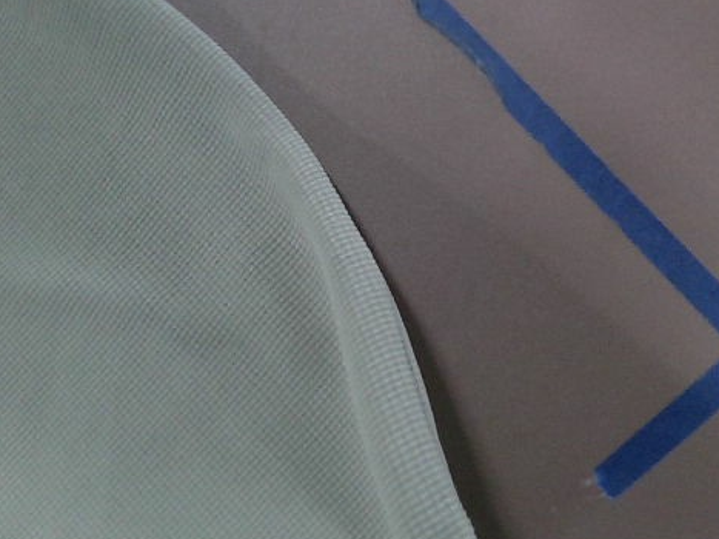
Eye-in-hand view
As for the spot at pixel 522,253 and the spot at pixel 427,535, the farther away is the spot at pixel 522,253.
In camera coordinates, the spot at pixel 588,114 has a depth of 8.2 inches.
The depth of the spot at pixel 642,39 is 8.1 inches.
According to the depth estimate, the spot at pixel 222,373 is 8.9 inches from the camera.
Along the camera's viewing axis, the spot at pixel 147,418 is 9.1 inches out.
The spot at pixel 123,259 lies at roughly 9.4 inches from the camera.
